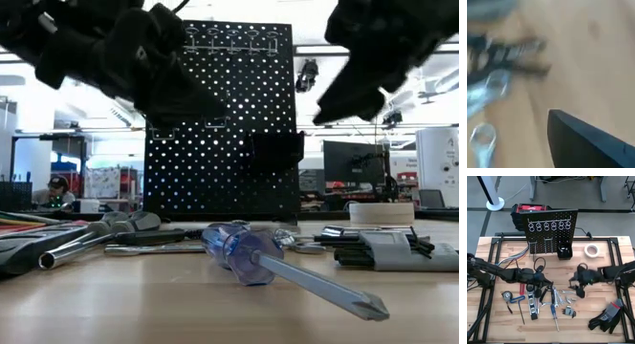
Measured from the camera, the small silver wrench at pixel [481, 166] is 0.22 m away.
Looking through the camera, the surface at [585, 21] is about 0.31 m away.
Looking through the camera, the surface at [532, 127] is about 0.25 m away.
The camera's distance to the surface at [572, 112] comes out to 0.26 m.
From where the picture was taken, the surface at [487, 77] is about 0.26 m away.
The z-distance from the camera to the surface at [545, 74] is 0.28 m.
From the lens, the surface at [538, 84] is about 0.27 m away.
